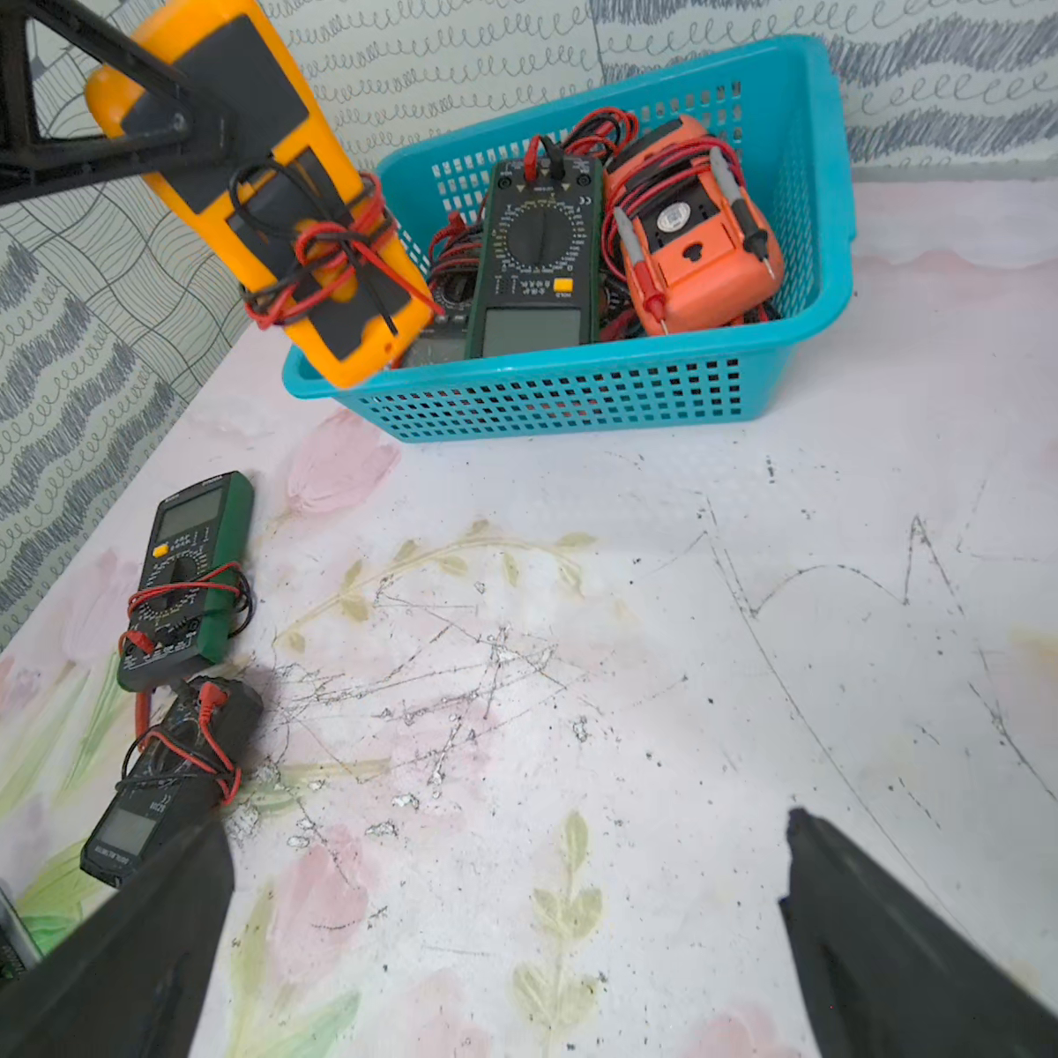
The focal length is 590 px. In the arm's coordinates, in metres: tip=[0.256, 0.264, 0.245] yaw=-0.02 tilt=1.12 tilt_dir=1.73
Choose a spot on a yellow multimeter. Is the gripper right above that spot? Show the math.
Yellow multimeter: at (213, 38)
Where the gripper would land: (666, 939)
Offset right in the image ~ -0.079 m
Offset up in the image ~ 0.219 m
Image right, in the arm's axes = (cos(yaw), sin(yaw)) = (cos(-0.02), sin(-0.02)) = (1.000, -0.020)
Image up, in the arm's axes = (-sin(yaw), cos(yaw)) = (0.020, 1.000)
Move = offset right * image right + offset up * image up = -0.079 * (1.000, -0.020) + 0.219 * (0.020, 1.000) = (-0.075, 0.221) m
New position = tip + move = (0.256, 0.264) + (-0.075, 0.221) = (0.181, 0.485) m
Distance to move = sqrt((-0.075)**2 + 0.221**2) = 0.233 m
Lined up (within 0.02 m)? 0.233 >= 0.02, so no
